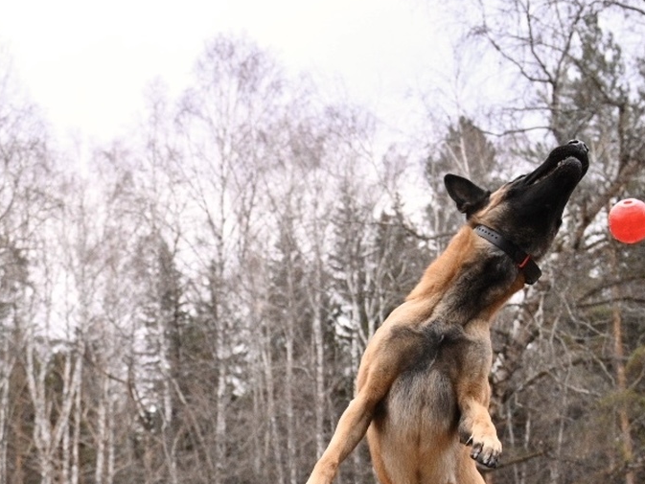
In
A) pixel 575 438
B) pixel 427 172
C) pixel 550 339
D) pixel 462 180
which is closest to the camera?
pixel 462 180

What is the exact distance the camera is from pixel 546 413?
1628cm

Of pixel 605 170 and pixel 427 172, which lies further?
pixel 427 172

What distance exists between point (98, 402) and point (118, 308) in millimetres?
2879

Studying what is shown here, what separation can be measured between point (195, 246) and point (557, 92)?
11244 mm

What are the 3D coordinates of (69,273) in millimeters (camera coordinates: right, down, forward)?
(-5380, 673, 20052)

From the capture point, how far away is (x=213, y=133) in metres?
20.1

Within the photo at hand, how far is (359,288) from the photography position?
20.7 metres

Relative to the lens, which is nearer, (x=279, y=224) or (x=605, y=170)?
(x=605, y=170)

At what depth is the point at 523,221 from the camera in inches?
140

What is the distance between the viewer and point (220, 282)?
19.0 metres

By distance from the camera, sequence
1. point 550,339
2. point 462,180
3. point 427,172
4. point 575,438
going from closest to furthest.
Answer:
1. point 462,180
2. point 550,339
3. point 575,438
4. point 427,172

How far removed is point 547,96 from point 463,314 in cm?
843

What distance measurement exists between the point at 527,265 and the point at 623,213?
3.89 ft

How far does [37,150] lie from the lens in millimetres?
19517

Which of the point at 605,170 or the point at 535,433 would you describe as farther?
the point at 535,433

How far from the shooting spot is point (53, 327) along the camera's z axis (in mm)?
20368

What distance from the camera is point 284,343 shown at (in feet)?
71.5

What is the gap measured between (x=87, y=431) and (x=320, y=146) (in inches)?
405

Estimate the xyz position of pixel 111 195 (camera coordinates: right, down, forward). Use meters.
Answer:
(-4.67, -1.04, 20.97)

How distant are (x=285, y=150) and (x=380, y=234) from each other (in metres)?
2.71

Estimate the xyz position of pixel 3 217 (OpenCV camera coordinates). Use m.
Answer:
(-6.09, -0.48, 17.91)

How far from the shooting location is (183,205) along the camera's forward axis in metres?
20.3
